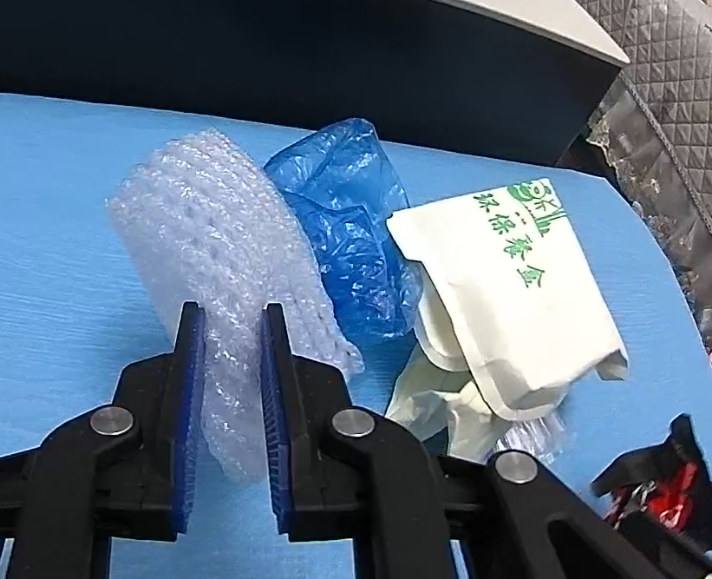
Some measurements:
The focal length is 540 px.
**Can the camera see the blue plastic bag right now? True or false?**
true

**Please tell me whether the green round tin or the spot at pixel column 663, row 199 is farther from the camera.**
I don't see any green round tin in this image.

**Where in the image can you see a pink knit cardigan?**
The camera can't see the pink knit cardigan from here.

